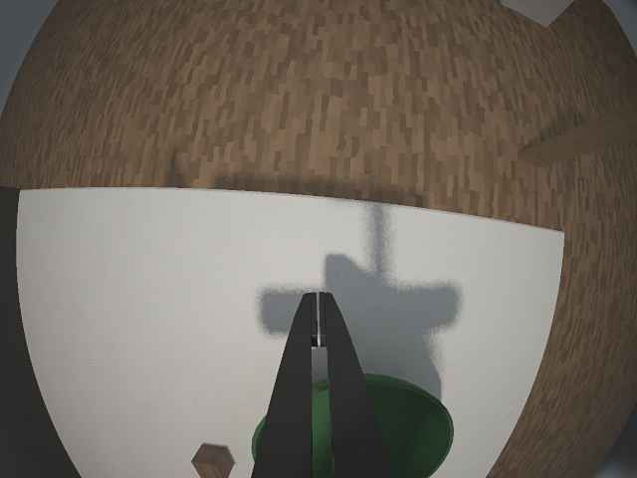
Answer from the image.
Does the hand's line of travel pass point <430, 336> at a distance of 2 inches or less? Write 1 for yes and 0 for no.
0
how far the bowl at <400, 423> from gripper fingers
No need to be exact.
around 6 inches
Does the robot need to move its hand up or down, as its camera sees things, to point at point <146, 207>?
up
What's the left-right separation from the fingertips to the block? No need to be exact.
left: 4 inches
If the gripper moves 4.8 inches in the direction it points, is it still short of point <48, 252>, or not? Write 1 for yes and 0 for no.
0
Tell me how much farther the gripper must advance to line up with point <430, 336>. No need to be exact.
around 1 inch
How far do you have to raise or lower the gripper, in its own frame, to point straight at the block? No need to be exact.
down: 7 inches
